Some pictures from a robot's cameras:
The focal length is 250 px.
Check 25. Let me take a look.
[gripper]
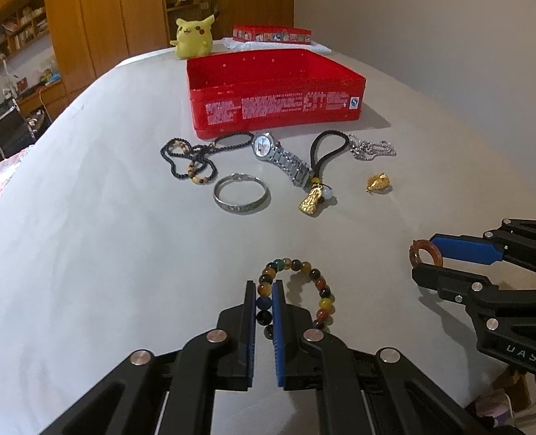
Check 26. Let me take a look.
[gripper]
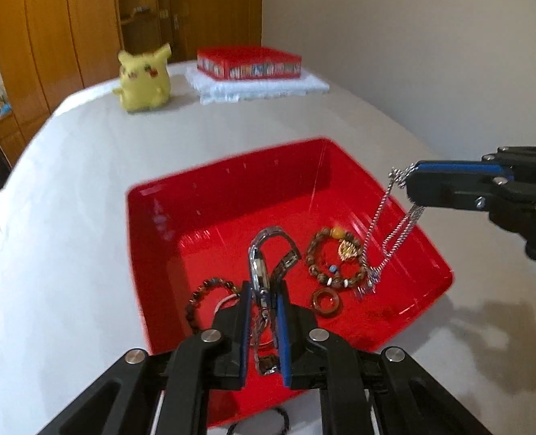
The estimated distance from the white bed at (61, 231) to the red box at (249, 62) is 55.6 cm.
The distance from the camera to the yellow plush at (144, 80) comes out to 43.0 cm.
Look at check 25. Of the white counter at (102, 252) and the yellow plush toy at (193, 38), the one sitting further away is the yellow plush toy.
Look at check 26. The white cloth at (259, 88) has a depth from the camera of 54.6 cm.
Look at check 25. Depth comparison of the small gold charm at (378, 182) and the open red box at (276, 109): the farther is the open red box.
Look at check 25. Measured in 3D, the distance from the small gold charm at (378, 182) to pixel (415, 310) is 13.2 cm.
